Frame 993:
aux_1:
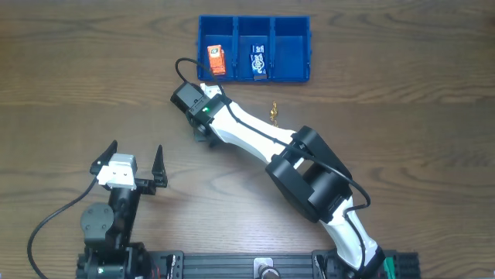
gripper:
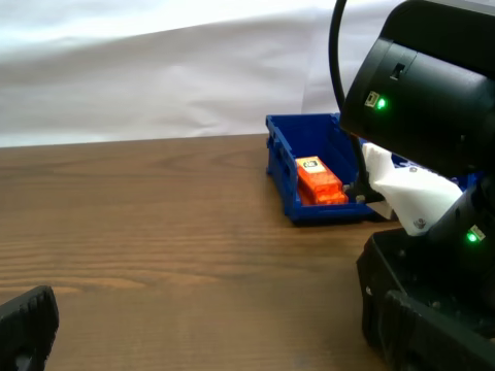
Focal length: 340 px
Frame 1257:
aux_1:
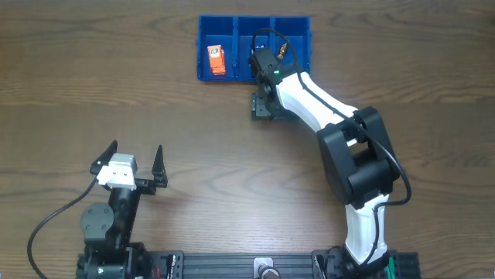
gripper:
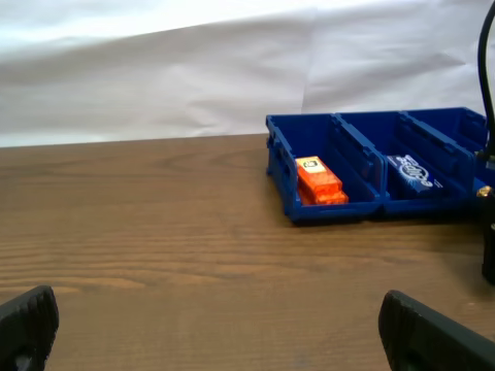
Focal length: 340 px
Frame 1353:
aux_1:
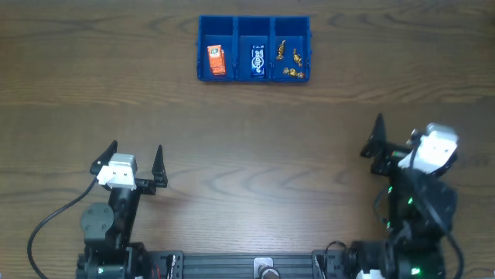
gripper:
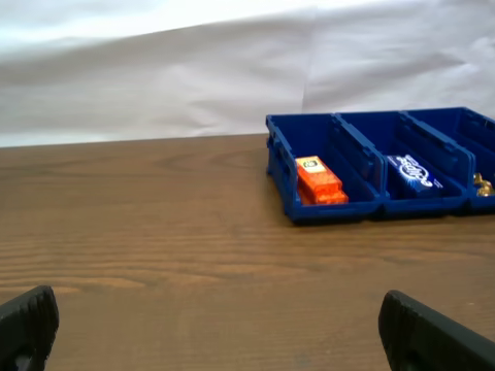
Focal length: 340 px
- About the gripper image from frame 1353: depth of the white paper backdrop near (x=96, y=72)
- around 20.9 inches
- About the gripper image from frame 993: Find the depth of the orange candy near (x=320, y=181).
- around 16.1 inches
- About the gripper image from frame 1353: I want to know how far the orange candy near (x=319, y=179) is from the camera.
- around 16.1 inches
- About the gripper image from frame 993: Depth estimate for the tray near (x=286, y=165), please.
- around 16.0 inches
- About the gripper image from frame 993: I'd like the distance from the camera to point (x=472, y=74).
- around 5.6 inches
